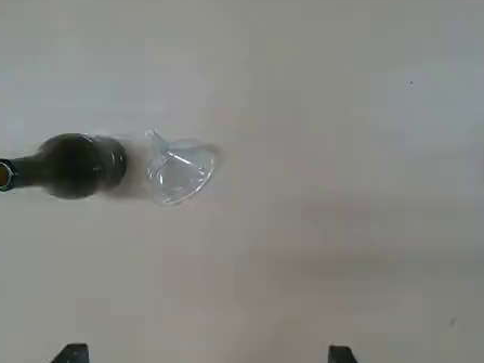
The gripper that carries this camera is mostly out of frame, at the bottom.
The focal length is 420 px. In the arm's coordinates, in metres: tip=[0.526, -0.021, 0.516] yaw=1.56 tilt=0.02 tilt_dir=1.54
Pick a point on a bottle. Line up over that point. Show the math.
Bottle: pixel (57, 167)
Going straight down, the gripper lands at: (228, 207)
Gap right in the picture ≈ -0.190 m
Gap up in the picture ≈ 0.068 m
Picture right, in the arm's axes = (cos(yaw), sin(yaw)) = (cos(1.56), sin(1.56)) = (0.011, 1.000)
Picture up, in the arm's axes = (-sin(yaw), cos(yaw)) = (-1.000, 0.011)
Move = gap right × picture right + gap up × picture up = -0.190 × (0.011, 1.000) + 0.068 × (-1.000, 0.011) = (-0.070, -0.189) m
New position = tip + move = (0.526, -0.021) + (-0.070, -0.189) = (0.456, -0.210) m
Length of the move = √((-0.070)² + (-0.189)²) = 0.202 m
Lined up before the move (within 0.02 m)? 0.202 ≥ 0.02, so no
